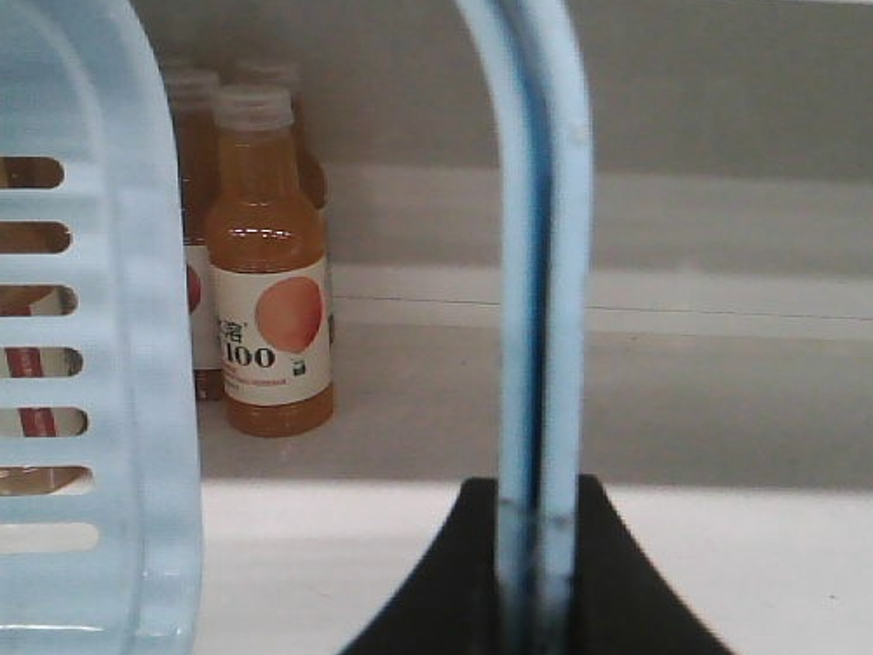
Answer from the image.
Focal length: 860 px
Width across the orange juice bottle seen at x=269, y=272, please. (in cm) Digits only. 6.3
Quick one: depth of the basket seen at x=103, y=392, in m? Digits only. 0.248
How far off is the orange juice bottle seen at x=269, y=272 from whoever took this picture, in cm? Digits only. 49.2
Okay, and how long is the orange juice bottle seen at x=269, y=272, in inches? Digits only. 8.1
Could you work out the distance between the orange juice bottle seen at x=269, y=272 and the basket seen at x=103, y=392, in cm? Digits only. 25.1
